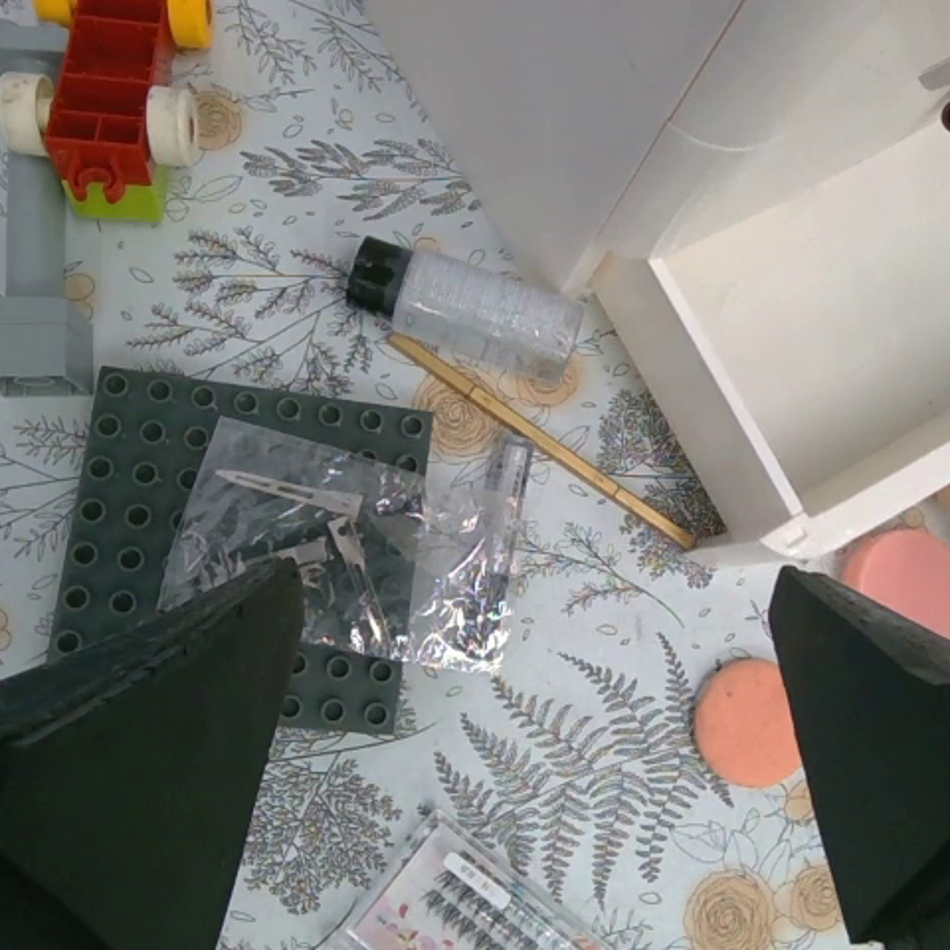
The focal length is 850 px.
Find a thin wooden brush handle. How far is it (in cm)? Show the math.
Pixel: (458, 380)
Edge pixels: (392, 335), (694, 546)
Size in the image = √((694 − 392)² + (546 − 335)²) = 368 px
Actual size ≈ 15.5 cm
Distance = focal length × actual size / size in the image = 850 × 15.5 / 368 = 35.8 cm
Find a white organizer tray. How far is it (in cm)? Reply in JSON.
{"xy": [877, 331], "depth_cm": 40.0}
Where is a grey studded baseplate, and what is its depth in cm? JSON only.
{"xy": [161, 410], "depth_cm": 32.0}
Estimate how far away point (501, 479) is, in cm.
34.7
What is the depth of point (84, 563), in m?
0.31
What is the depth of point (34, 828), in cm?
7.4
